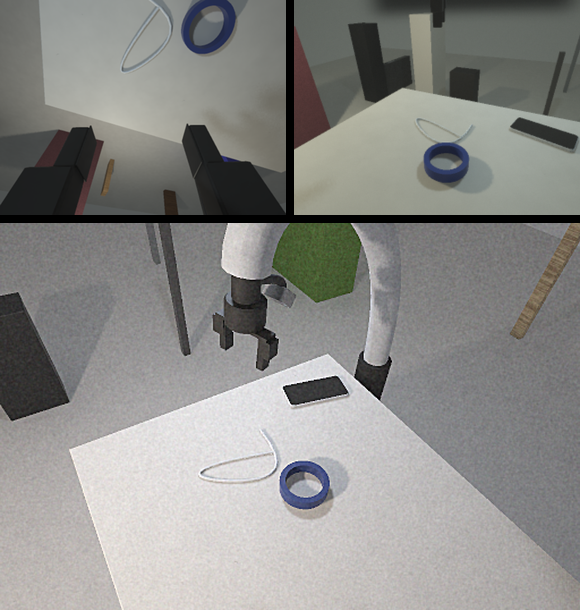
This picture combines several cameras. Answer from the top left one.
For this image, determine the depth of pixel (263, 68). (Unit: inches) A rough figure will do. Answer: Looks like 14 inches.
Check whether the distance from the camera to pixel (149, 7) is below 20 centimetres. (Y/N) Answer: N
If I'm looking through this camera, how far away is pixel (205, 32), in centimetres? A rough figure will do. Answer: I'd estimate 30 centimetres.
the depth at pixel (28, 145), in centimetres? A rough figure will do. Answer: Roughly 207 centimetres.
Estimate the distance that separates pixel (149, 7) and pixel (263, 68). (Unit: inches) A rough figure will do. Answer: Around 13 inches.
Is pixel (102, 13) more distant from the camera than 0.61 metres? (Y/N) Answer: N
